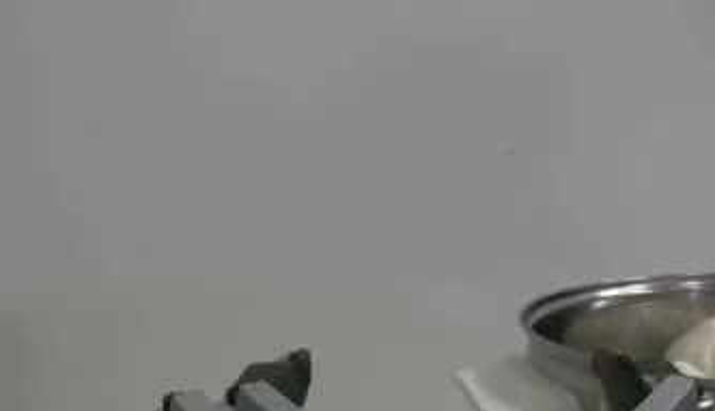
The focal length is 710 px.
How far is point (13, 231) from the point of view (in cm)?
65.7

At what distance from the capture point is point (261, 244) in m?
0.661

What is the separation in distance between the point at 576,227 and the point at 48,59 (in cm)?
50.7

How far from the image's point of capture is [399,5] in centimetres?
65.0

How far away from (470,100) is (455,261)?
0.152 meters

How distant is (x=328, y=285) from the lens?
665mm

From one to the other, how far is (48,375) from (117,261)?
0.121 m

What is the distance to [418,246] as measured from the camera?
0.665m

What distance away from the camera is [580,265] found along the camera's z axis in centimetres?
66.9

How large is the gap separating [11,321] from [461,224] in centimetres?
41.7

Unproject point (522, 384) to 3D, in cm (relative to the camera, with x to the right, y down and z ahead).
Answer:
(8.1, 8.8, 34.3)

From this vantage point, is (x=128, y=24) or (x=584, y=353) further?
(x=128, y=24)

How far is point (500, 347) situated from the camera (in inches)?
26.52

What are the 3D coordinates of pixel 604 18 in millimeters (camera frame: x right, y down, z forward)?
(236, -179, 654)

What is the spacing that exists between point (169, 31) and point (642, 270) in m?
0.499

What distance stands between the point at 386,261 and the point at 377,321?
0.189 ft

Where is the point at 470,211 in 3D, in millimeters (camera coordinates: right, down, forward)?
(108, 6, 663)

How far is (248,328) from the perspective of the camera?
667 millimetres

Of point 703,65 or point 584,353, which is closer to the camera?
point 584,353

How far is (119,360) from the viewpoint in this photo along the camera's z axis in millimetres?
667

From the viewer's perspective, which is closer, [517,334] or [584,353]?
[584,353]
